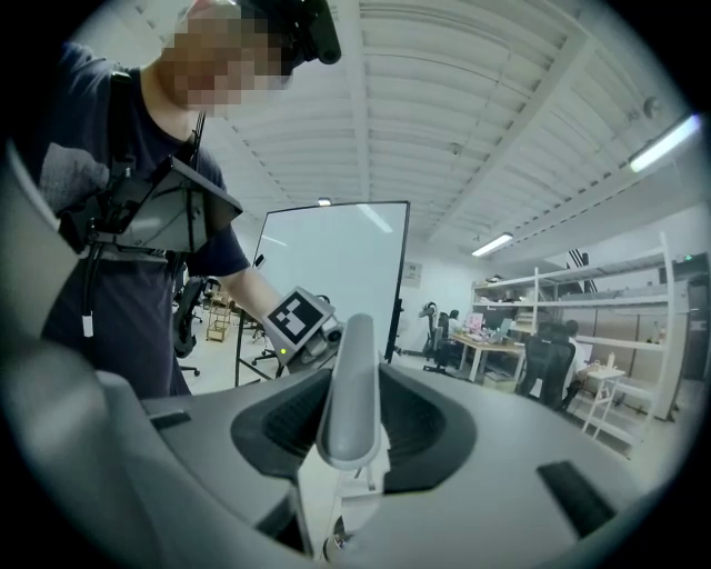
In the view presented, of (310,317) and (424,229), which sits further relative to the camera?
(424,229)

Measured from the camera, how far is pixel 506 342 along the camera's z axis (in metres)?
1.928

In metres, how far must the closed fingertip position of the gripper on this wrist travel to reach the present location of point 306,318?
0.114

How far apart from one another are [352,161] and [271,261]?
5.984 feet

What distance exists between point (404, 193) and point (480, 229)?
187.8 cm

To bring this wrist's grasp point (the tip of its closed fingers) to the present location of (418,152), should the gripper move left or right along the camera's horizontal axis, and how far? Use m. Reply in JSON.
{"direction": "right", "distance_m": 0.785}

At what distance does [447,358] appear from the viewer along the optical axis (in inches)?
87.74

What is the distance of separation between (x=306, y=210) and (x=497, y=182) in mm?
2508

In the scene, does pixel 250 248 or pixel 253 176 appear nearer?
pixel 253 176

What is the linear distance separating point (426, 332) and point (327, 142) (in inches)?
160.87

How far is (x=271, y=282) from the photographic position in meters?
1.196

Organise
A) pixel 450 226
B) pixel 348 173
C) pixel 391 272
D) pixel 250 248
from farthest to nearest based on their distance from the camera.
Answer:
pixel 250 248
pixel 450 226
pixel 348 173
pixel 391 272

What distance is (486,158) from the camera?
4.590 ft

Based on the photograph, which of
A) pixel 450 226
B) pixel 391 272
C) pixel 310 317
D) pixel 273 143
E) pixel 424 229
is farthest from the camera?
pixel 424 229

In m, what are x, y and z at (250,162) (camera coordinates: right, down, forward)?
(-1.579, -1.815, 1.997)

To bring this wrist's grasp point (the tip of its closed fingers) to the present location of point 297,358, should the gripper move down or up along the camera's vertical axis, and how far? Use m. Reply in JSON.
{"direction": "down", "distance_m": 0.046}

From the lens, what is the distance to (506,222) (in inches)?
95.05

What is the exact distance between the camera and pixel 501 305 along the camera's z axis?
8.550 ft

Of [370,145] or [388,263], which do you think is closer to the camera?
[388,263]

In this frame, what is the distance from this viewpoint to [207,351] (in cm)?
173.9

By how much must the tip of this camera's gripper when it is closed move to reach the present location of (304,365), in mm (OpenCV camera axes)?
(-56, 53, 90)

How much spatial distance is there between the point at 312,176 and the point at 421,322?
3.768 meters

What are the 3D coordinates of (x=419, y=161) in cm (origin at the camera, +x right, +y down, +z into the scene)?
(83.8, -154.5, 180.7)

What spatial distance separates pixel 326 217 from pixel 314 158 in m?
1.660

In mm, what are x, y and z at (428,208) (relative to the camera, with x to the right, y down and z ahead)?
(1365, -1353, 2801)

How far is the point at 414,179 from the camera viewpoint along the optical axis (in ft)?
7.067

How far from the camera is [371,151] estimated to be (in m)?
1.806
